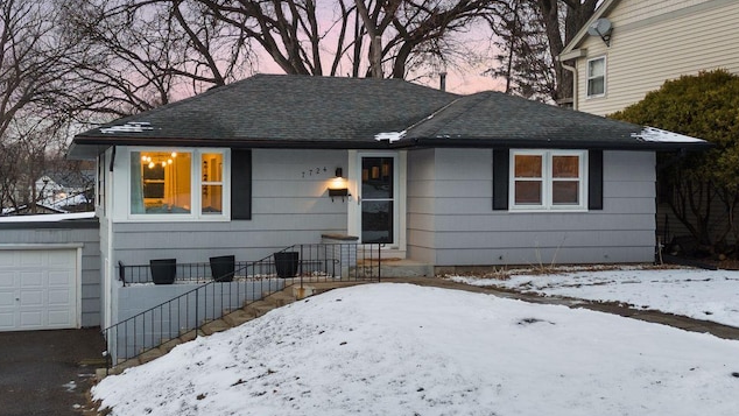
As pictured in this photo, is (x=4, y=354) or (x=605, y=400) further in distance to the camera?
(x=4, y=354)

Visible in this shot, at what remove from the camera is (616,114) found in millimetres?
19216

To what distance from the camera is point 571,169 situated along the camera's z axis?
14.9 m

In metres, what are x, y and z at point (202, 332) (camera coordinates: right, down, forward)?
(-2.61, 1.94, 11.69)

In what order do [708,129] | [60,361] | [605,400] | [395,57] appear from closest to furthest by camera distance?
1. [605,400]
2. [60,361]
3. [708,129]
4. [395,57]

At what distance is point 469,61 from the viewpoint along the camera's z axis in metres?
32.2

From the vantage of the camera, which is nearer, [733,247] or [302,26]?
[733,247]

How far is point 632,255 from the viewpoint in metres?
15.3

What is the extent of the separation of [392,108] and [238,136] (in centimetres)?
400

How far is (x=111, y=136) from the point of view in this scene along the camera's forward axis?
12.6 meters

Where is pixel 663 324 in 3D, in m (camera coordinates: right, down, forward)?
(3.21, 1.29, 8.81)

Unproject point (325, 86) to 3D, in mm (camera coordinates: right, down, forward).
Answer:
(-994, -2695, 17096)

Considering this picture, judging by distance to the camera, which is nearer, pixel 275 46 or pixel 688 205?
pixel 688 205

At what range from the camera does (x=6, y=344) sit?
14.9 metres

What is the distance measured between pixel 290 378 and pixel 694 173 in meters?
11.4

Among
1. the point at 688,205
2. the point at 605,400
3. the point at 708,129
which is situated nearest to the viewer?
the point at 605,400

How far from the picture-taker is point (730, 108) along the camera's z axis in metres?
16.0

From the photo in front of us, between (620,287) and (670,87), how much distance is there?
7.29 metres

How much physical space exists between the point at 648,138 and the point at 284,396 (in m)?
10.2

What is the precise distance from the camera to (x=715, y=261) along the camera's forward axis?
16.3 m

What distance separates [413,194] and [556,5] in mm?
14653

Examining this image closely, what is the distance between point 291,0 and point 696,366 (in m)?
27.4

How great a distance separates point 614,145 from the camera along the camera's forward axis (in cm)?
1456
